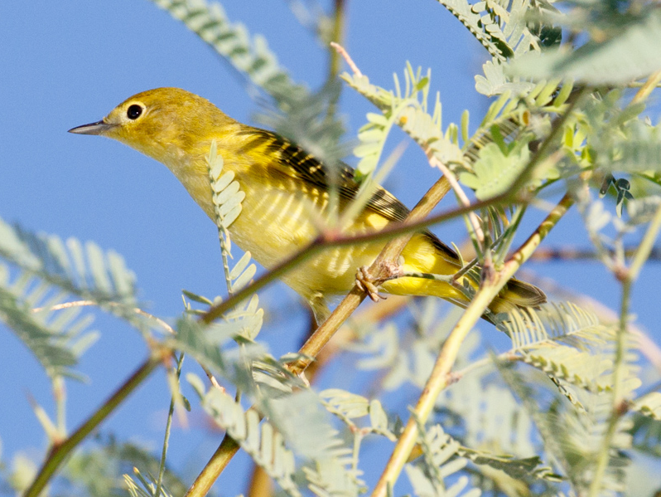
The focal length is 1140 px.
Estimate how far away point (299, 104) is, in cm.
12.9
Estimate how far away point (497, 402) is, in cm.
15.9
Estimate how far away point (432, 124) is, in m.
0.145
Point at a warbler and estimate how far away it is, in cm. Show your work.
Position in the image: (285, 197)
Edges: (116, 108), (537, 304)
Span in the image = sqrt((537 - 116)^2 + (304 - 108)^2) = 464 px
True span ≈ 10.0 cm
Depth = focal length * true span / span in the image = 1140 * 10.0 / 464 = 24.6 cm
